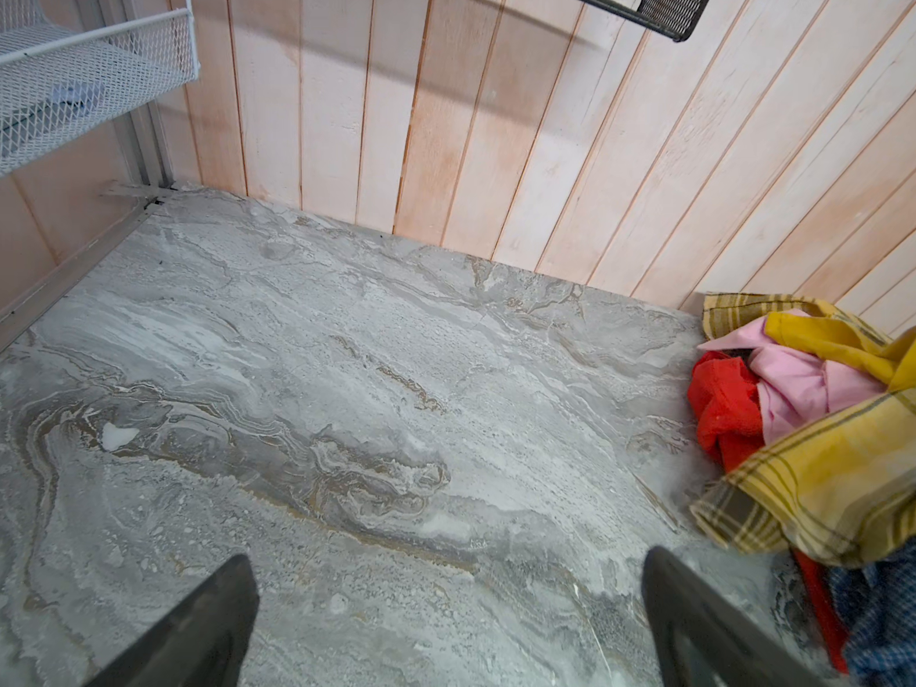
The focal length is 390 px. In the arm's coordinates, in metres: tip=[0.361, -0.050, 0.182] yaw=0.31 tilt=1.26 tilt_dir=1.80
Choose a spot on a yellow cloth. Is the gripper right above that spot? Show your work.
Yellow cloth: pixel (909, 460)
Going straight down, the gripper lands at: (372, 682)
Offset right in the picture ≈ 0.338 m
Offset up in the picture ≈ 0.103 m
Picture right, in the arm's axes = (cos(yaw), sin(yaw)) = (cos(0.31), sin(0.31)) = (0.952, 0.305)
Picture up, in the arm's axes = (-sin(yaw), cos(yaw)) = (-0.305, 0.952)
Move = offset right · picture right + offset up · picture up = 0.338 · (0.952, 0.305) + 0.103 · (-0.305, 0.952) = (0.290, 0.201) m
Goal = tip + move = (0.361, -0.050) + (0.290, 0.201) = (0.651, 0.151) m
Distance to move = √(0.290² + 0.201²) = 0.353 m
Lined up (within 0.02 m)? 0.353 ≥ 0.02, so no
